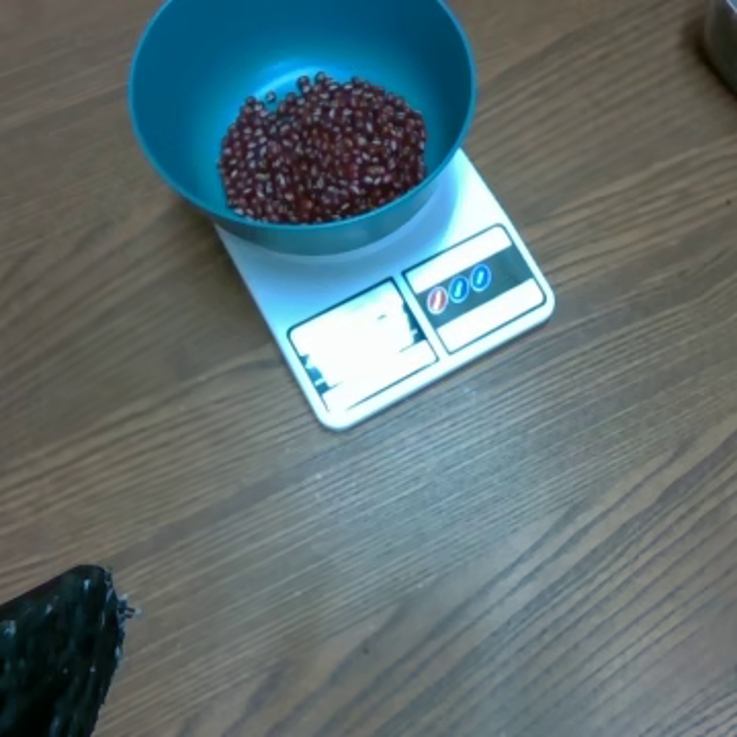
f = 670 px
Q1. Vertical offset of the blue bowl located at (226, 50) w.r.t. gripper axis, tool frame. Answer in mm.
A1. That's 70 mm up, gripper frame.

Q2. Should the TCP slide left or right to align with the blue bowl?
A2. Left.

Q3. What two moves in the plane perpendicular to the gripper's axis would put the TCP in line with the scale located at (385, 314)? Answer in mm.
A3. It's 33 mm to the left and 65 mm down in the gripper's frame.

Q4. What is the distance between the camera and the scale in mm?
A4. It's roughly 374 mm from the lens.

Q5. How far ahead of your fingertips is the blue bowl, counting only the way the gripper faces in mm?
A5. That'd be 336 mm.

